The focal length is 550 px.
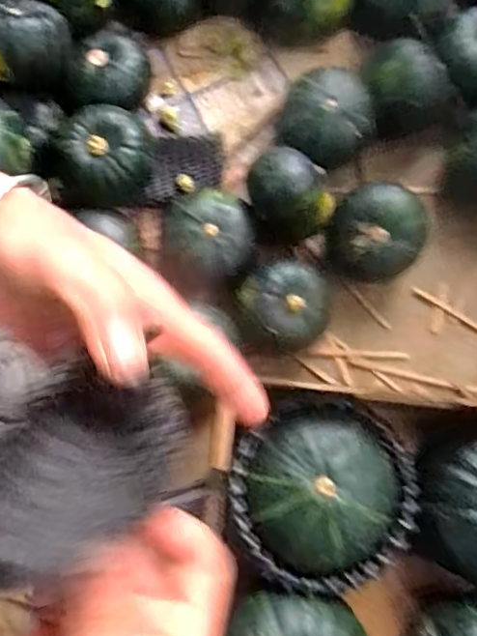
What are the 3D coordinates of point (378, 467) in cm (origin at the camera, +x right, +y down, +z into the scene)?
(8.6, 9.1, 36.1)

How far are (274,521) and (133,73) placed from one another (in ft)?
1.321

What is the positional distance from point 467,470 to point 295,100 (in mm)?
348

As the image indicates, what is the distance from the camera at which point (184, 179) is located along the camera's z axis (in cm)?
51.9

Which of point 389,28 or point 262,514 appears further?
point 389,28

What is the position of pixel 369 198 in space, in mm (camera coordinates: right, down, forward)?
(117, -109, 501)

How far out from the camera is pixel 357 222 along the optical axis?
49.9 centimetres

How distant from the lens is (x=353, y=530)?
350 mm

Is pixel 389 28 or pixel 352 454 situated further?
pixel 389 28

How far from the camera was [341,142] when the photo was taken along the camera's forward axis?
0.527 meters

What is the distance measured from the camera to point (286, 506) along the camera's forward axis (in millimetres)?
346

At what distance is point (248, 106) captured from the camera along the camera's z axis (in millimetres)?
563

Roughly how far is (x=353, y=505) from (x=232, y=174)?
0.343m

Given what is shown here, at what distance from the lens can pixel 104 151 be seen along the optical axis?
466mm

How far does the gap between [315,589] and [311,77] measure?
42.6cm

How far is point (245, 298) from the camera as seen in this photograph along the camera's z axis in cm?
49.1

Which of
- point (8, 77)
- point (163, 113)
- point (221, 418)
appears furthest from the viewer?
point (163, 113)

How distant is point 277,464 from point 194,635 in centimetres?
12.6

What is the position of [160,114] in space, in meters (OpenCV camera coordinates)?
(-0.080, -0.208, 0.542)

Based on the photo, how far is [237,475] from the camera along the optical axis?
1.185 ft

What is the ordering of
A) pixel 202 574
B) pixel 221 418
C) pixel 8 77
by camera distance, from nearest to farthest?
pixel 202 574 < pixel 221 418 < pixel 8 77

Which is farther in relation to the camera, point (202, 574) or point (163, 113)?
point (163, 113)

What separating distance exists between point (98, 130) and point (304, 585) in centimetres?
38.4
